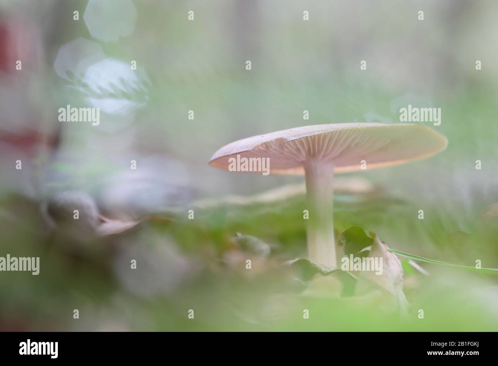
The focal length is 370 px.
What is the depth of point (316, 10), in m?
0.133
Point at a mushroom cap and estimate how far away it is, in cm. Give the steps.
Pixel: (336, 147)
Edges: (213, 155), (446, 141)
Size in pixels = sqrt((446 - 213)^2 + (155 - 141)^2) = 233 px
Real size: about 6.7 cm
Distance = focal length * real size / size in pixels = 370 * 6.7 / 233 = 10.6 cm
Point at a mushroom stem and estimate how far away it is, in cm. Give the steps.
Pixel: (320, 211)
Edges: (318, 160), (323, 263)
Size in pixels = sqrt((323 - 318)^2 + (263 - 160)^2) = 103 px
Real size: about 3.2 cm
Distance = focal length * real size / size in pixels = 370 * 3.2 / 103 = 11.5 cm
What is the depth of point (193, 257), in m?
0.110
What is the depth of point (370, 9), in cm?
13.2
